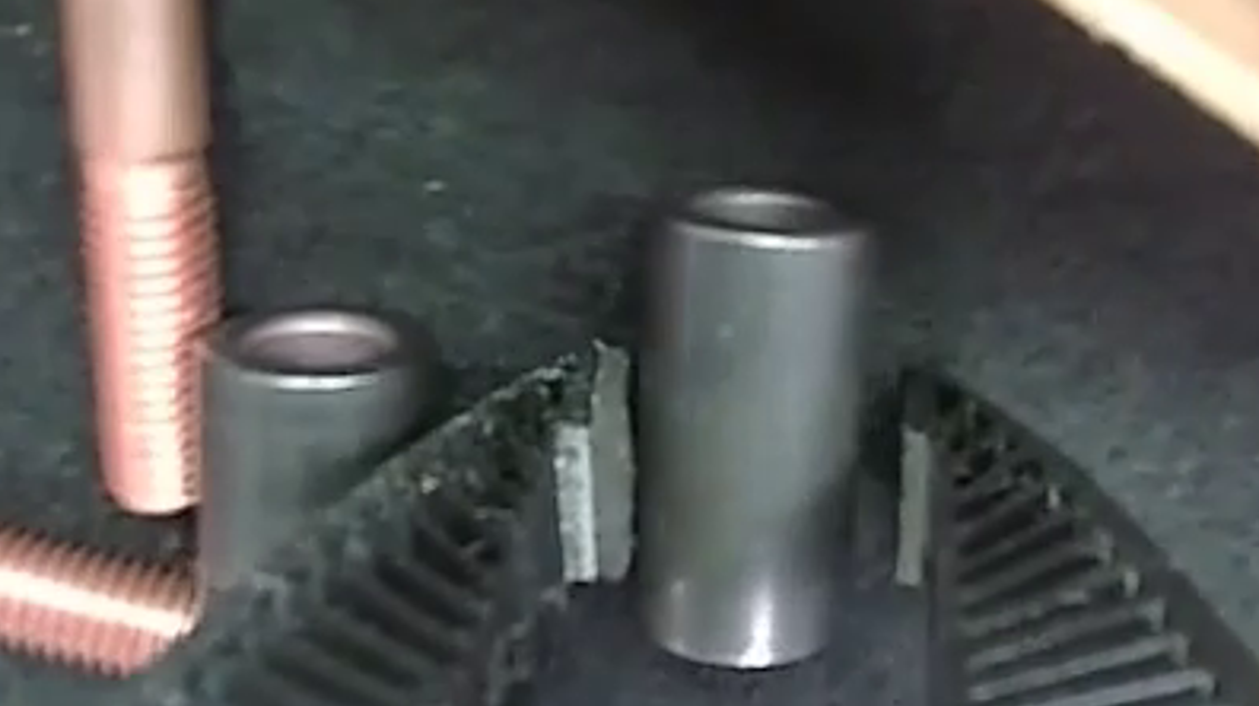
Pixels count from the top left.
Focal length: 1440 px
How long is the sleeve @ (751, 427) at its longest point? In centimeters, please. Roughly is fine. 4cm
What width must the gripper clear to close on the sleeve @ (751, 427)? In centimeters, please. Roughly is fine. 2cm
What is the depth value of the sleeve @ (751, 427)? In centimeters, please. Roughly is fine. 11cm
